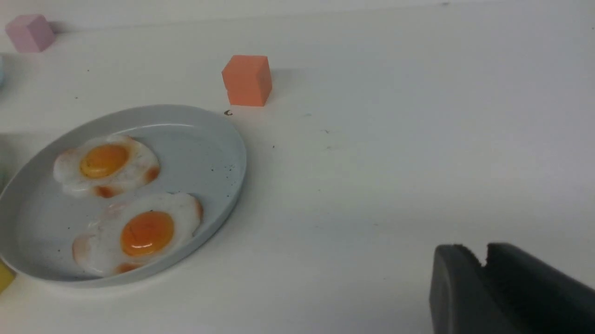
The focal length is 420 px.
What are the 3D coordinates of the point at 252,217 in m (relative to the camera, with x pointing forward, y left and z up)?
(0.309, 0.039, -0.032)

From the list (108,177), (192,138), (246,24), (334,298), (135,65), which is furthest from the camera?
(246,24)

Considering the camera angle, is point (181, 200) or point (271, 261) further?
point (181, 200)

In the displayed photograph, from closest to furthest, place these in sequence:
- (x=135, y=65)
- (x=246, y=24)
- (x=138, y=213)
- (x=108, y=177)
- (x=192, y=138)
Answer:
(x=138, y=213)
(x=108, y=177)
(x=192, y=138)
(x=135, y=65)
(x=246, y=24)

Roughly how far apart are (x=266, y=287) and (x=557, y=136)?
0.259 metres

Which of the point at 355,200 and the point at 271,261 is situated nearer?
the point at 271,261

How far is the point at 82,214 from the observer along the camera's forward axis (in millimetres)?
322

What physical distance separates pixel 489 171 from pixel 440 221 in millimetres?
64

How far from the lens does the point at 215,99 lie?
42.5 centimetres

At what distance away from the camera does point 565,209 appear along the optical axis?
0.287 metres

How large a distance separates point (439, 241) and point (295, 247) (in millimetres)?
96

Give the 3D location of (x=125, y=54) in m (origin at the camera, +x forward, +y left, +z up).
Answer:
(0.512, 0.219, 0.145)

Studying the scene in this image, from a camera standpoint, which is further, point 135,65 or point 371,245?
point 135,65

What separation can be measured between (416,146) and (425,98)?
0.071 meters

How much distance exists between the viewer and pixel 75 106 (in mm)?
439

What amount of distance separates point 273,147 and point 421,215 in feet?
0.455

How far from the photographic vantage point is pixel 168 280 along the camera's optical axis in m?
0.277

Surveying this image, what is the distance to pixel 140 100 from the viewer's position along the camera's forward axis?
43.5 cm

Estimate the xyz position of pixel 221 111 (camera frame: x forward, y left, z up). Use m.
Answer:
(0.409, 0.083, 0.062)

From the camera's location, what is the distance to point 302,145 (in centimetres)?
36.1

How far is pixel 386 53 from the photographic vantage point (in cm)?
45.8

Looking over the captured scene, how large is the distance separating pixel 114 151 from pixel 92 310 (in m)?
0.143

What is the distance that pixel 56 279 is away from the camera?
276 millimetres
